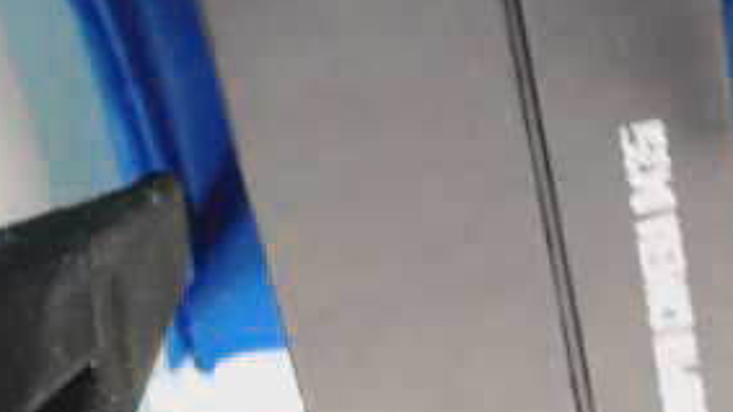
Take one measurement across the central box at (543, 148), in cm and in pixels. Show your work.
Physical span ~ 5.0 cm
Edge pixels: (254, 201), (728, 115)
Span in the image = sqrt((728 - 254)**2 + (201 - 115)**2) = 482 px
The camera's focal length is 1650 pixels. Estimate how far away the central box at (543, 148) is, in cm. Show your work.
Distance from the camera = focal length * physical span / span in the image = 1650 * 5.0 / 482 = 17.1 cm
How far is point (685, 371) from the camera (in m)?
0.18
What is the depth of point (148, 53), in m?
0.24
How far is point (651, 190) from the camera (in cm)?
17.2
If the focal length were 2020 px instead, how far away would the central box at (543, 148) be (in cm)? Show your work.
Distance from the camera = focal length * physical span / span in the image = 2020 * 5.0 / 482 = 21.0 cm
